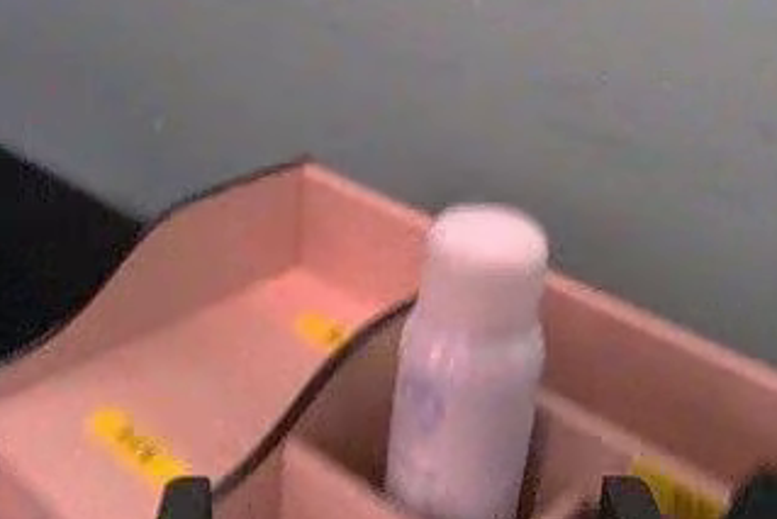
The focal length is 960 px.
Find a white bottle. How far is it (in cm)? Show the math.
Position in the image: (461, 422)
Edges: (399, 365), (536, 386)
Size in pixels = √((536 - 399)² + (386 - 365)²) = 139 px
True size ≈ 4.1 cm
Distance from the camera = focal length · true size / size in pixels = 960 · 4.1 / 139 = 28.3 cm
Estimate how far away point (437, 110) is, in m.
0.48
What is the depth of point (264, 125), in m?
0.57
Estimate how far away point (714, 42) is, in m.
0.38
